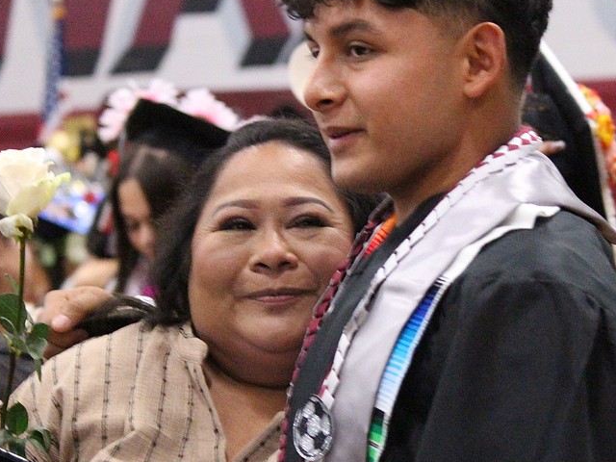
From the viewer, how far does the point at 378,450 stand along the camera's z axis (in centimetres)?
120

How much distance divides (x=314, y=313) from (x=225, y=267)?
25 cm

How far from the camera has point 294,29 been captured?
7.17 meters

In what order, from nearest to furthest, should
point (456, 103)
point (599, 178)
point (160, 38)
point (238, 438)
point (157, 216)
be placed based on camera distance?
point (456, 103) → point (238, 438) → point (599, 178) → point (157, 216) → point (160, 38)

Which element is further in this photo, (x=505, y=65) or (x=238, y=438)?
(x=238, y=438)

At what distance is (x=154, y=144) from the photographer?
9.47 feet

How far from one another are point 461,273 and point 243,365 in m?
0.62

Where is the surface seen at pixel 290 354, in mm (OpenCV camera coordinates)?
(-24, 168, 1694)

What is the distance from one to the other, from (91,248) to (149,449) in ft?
8.20

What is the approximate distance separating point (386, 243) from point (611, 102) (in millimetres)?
5423

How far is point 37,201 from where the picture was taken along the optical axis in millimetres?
1494

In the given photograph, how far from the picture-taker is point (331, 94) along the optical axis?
132 cm

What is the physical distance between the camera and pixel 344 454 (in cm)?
122

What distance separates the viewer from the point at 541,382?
109cm

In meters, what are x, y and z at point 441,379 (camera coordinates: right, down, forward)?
(0.12, 0.14, 1.13)

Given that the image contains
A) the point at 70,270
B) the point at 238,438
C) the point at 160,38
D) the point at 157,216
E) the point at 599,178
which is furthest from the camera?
the point at 160,38

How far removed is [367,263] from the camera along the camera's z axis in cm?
143

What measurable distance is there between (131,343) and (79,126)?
535cm

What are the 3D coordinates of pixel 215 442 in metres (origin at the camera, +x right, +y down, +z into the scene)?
(-0.12, 0.28, 1.65)

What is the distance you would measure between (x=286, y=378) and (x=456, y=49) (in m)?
0.62

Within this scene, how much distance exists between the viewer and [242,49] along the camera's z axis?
7.32m

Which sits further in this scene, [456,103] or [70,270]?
[70,270]
